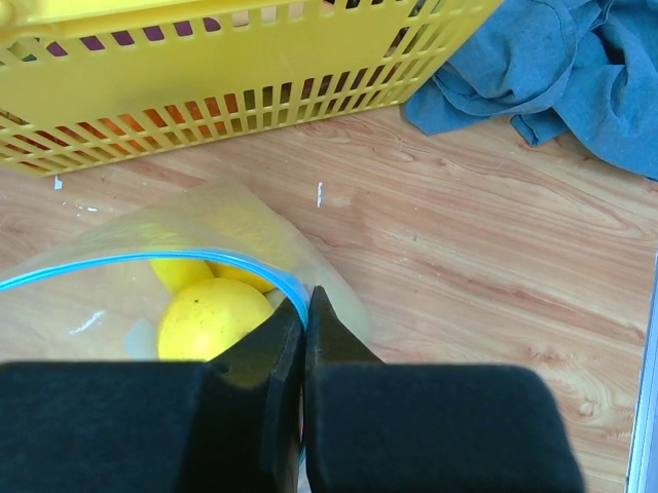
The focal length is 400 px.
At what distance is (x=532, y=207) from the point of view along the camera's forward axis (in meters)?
0.429

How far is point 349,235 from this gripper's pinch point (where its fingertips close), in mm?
258

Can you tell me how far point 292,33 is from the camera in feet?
0.772

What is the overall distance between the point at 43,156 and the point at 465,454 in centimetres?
38.7

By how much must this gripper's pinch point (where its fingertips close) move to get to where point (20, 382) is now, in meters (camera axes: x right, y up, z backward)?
(-0.019, 0.008, 0.117)

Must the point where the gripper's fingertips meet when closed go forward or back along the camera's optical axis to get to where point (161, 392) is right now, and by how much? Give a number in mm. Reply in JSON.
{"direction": "back", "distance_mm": 117}

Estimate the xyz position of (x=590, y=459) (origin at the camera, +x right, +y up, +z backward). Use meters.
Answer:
(0.264, -0.216, -0.395)

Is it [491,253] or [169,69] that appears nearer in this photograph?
[169,69]

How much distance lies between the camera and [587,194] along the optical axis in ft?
1.440

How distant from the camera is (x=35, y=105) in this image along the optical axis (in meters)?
0.244

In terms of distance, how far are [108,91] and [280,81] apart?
115 mm

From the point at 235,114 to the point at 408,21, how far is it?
0.156 m

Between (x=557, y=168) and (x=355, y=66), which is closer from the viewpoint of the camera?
(x=355, y=66)

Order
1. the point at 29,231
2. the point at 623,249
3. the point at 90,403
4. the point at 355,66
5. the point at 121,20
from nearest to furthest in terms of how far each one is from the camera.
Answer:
the point at 90,403, the point at 121,20, the point at 355,66, the point at 29,231, the point at 623,249

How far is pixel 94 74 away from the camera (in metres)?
0.227

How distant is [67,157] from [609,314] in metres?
0.551

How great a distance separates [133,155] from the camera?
0.374 meters

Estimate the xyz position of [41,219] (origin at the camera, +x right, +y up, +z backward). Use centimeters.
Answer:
(-26.9, 2.3, -37.4)

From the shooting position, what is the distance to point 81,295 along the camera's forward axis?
368 millimetres

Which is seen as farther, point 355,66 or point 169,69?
point 355,66

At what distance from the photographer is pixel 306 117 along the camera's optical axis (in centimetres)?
38.8

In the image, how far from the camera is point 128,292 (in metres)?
0.373

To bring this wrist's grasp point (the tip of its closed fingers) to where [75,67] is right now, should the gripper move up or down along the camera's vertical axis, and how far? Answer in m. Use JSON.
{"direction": "up", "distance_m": 0.116}

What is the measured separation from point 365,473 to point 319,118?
401 mm

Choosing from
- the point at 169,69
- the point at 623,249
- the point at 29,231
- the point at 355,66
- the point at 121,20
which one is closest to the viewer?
the point at 121,20

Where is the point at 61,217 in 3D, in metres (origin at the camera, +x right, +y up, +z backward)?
(-0.252, 0.025, -0.377)

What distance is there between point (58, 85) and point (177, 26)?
0.081 metres
